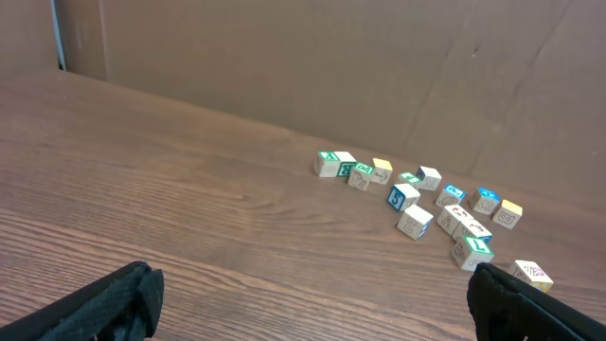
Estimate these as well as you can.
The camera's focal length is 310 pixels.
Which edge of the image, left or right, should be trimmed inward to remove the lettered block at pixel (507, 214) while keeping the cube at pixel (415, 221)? right
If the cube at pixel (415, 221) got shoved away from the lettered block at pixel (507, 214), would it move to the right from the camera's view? no
